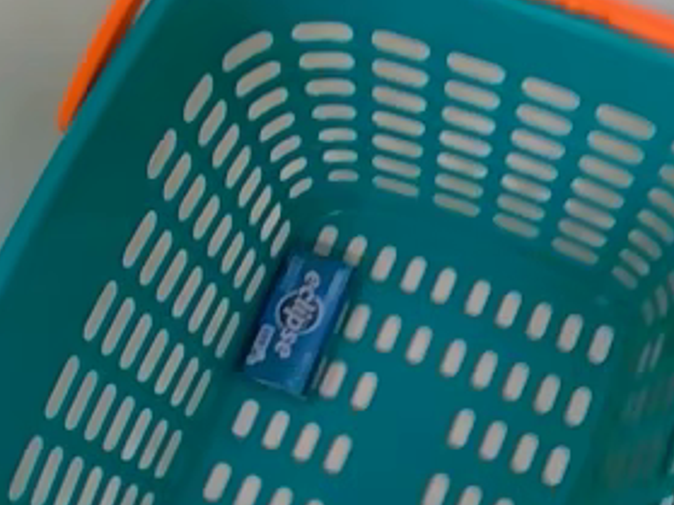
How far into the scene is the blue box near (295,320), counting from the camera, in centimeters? 49.7 centimeters
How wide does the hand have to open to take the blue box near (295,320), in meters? 0.041 meters
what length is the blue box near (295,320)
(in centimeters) 7.6 centimeters
